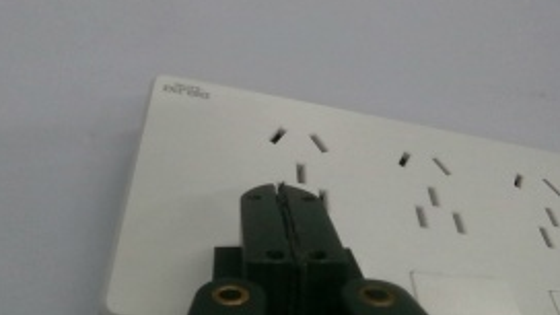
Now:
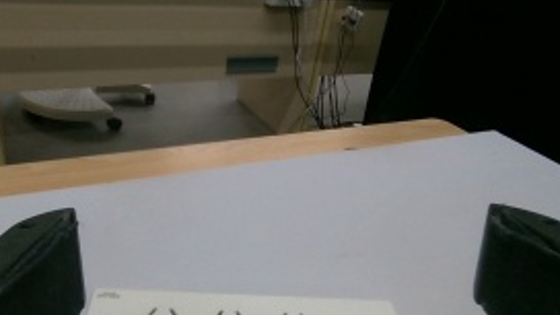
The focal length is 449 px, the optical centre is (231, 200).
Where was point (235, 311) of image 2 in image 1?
[433, 158]
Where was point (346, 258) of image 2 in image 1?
[547, 100]
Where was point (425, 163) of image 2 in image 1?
out of view
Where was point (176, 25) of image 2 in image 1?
out of view
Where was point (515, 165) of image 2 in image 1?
out of view
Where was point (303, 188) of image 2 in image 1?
out of view
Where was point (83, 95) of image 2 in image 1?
out of view
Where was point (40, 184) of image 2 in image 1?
out of view
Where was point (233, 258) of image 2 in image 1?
[376, 70]
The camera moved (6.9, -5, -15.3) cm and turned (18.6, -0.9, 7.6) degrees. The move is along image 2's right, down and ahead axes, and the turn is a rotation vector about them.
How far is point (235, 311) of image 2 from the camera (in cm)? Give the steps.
Same point in image 1: (433, 158)
Lens distortion: small
Without the rotation = (433, 158) rotated by (-18.6, 0.9, -7.6) degrees = (447, 278)
Shift in x = 447 − 235 = 212 px
Pixels from centre = 447 − 231 = 216 px
Depth = (focal length × move right − pixels from centre × move ahead) ÷ shift = (449 × 6.9 − 216 × (-15.3)) ÷ 212 = (3098.1 − (-3304.8)) ÷ 212 = 6402.9 ÷ 212 = 30.2 cm
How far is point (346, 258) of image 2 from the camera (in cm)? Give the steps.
Same point in image 1: (547, 100)
Lens distortion: small
Without the rotation = (547, 100) rotated by (-18.6, 0.9, -7.6) degrees = (541, 206)
Shift in x = 541 − 346 = 195 px
Pixels from centre = 541 − 231 = 310 px
Depth = (focal length × move right − pixels from centre × move ahead) ÷ shift = (449 × 6.9 − 310 × (-15.3)) ÷ 195 = (3098.1 − (-4743)) ÷ 195 = 7841.1 ÷ 195 = 40.2 cm
